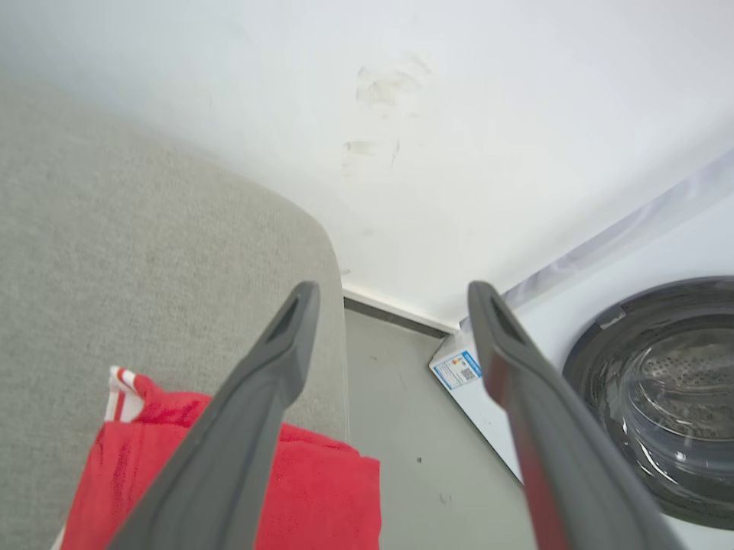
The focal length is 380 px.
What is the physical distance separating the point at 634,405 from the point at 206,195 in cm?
75.3

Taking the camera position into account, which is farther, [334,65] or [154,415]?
[334,65]

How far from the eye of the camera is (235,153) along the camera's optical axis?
22.00 inches

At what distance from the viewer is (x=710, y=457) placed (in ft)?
1.94

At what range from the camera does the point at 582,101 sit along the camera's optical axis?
508 millimetres

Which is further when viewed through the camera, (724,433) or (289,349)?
(724,433)

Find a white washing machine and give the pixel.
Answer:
(665, 251)

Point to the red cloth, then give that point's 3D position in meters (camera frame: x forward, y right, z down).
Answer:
[313, 490], at (0.233, -0.033, 0.133)

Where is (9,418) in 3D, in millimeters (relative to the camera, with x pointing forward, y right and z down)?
(178, -169, 68)

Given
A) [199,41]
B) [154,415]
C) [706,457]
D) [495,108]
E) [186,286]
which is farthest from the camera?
[706,457]

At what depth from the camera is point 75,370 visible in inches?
8.03

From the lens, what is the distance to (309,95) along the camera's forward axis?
49.7 cm

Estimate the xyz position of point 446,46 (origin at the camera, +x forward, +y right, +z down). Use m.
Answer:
(0.452, 0.099, -0.284)

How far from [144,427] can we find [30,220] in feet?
0.49

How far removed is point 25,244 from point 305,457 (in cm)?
20.7

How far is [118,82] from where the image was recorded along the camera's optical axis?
472 mm

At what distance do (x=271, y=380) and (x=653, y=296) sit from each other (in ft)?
2.17

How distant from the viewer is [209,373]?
249mm

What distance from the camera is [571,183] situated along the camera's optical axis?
0.62 m
